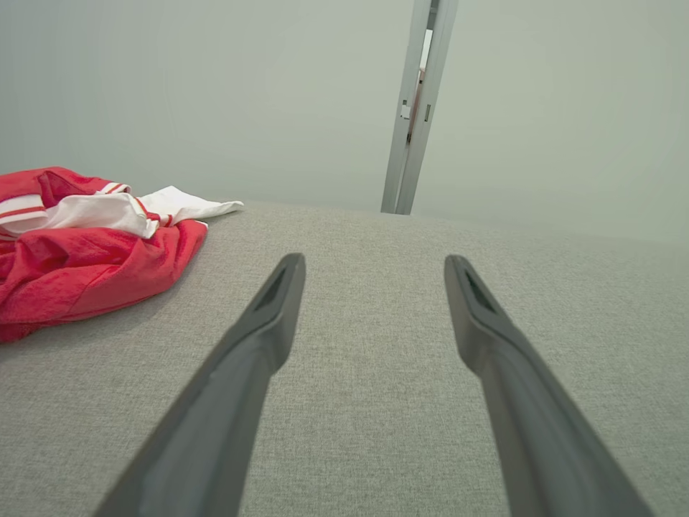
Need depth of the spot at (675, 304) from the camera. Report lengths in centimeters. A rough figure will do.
Its depth is about 39 cm.

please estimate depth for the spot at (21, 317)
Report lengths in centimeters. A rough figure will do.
I'd say 24 cm.

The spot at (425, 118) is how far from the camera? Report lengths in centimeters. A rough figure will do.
Approximately 75 cm.

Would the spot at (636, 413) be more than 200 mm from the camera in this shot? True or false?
True.

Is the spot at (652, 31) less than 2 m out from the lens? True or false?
True.

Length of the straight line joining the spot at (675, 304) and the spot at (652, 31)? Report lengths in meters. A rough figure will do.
Around 0.65 m, point to point.

